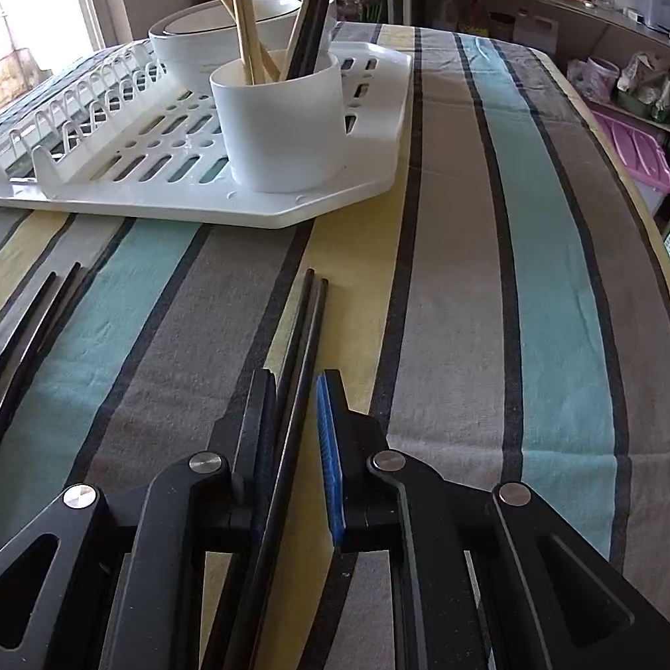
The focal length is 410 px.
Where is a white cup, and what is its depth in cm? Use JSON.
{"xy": [286, 130], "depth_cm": 18.1}
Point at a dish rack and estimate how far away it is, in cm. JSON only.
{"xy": [123, 142], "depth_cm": 28.7}
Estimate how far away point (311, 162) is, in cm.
19.6
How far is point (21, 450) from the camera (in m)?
0.135
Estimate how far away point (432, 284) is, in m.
0.175
